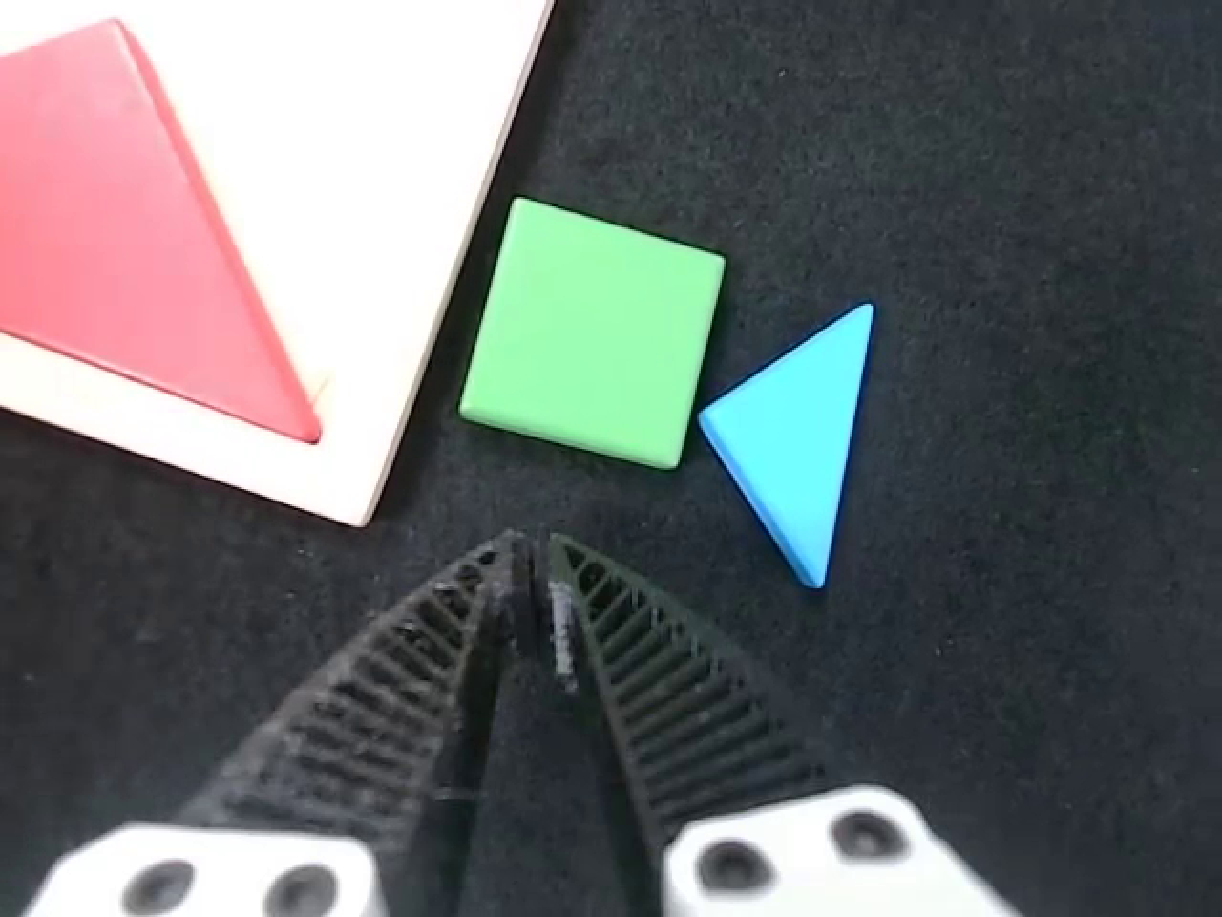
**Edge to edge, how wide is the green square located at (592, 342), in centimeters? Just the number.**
3.7

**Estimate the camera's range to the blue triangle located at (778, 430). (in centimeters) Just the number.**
14.6

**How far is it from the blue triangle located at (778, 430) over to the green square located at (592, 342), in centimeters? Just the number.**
3.5

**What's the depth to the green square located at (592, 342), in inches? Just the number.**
5.6

